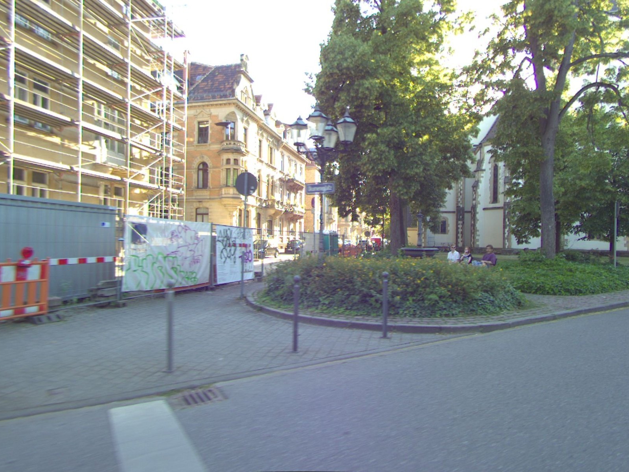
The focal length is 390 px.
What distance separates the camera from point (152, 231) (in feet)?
30.7

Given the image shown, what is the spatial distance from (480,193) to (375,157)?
112 feet

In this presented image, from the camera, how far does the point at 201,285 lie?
1156 centimetres

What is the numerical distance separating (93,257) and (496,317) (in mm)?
8140

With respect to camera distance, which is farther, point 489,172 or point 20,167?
point 489,172

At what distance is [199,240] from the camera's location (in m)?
11.2

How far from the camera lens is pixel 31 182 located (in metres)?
17.0

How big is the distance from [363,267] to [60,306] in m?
6.49

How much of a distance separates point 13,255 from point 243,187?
5.02 m

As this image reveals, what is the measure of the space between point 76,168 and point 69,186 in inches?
83.9

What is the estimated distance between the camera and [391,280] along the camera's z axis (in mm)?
8072

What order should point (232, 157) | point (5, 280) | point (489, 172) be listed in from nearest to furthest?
1. point (5, 280)
2. point (232, 157)
3. point (489, 172)

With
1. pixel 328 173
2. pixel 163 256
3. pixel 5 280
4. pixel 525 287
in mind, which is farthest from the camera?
pixel 328 173

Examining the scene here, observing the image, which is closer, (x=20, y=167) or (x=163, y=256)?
(x=163, y=256)

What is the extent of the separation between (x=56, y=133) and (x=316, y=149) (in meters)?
15.0

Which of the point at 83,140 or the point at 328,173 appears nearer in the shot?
the point at 83,140

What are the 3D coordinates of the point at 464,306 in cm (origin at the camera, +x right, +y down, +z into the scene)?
(302, 136, 786)

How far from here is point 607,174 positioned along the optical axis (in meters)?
19.1

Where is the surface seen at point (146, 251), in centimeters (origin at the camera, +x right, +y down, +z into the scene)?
(-401, 36, 910)

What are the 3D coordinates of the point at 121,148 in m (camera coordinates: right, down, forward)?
(-11.43, -4.98, 22.61)

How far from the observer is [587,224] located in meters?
19.2

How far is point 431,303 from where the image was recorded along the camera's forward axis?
7700 millimetres

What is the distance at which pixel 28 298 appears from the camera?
259 inches
